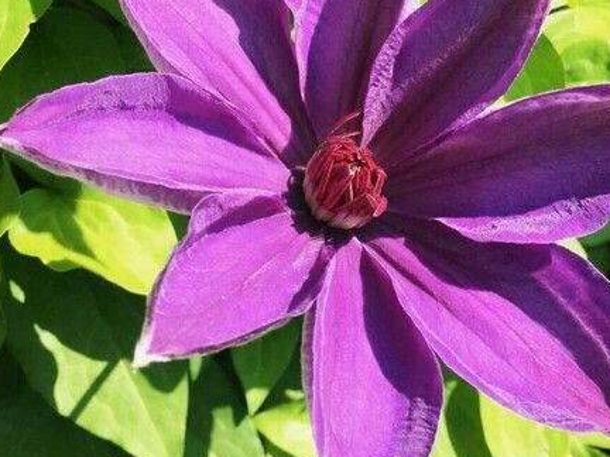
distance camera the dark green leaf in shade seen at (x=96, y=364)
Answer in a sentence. It's about 0.387 meters away.
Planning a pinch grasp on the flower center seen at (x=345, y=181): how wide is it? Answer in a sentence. My estimate is 0.015 meters.
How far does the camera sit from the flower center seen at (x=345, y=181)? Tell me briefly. Estimated at 0.293 meters.
